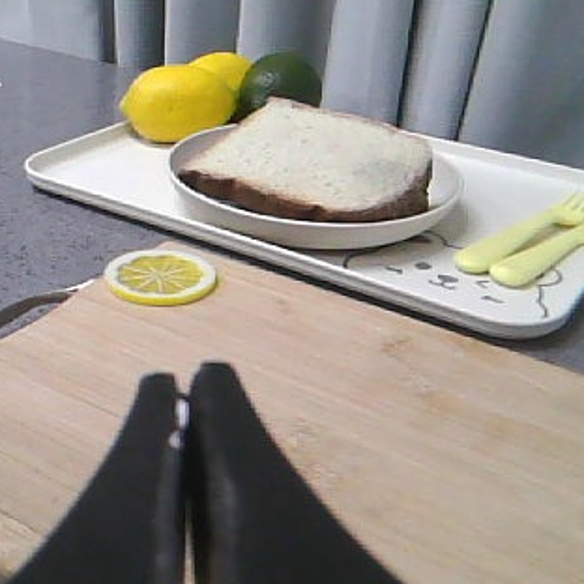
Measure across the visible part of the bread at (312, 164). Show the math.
Physical size ≈ 14.0 cm
Edges: (215, 142), (425, 191)
Apparent size = √((425 - 215)² + (191 - 142)²) = 216 px
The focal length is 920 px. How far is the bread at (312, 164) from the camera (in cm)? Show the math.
Distance = focal length · physical size / apparent size = 920 · 14.0 / 216 = 59.6 cm
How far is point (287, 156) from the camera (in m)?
0.587
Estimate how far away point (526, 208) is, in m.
0.637
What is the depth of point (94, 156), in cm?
71.1
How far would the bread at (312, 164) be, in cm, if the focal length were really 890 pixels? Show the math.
Distance = focal length · physical size / apparent size = 890 · 14.0 / 216 = 57.7 cm
